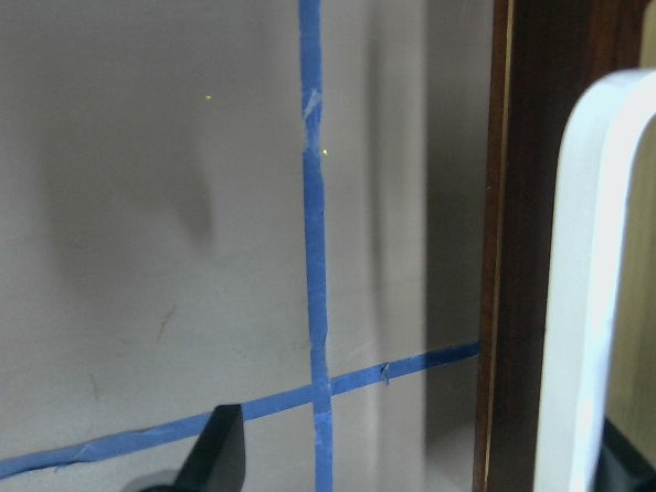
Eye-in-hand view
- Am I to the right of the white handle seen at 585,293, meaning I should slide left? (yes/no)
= No.
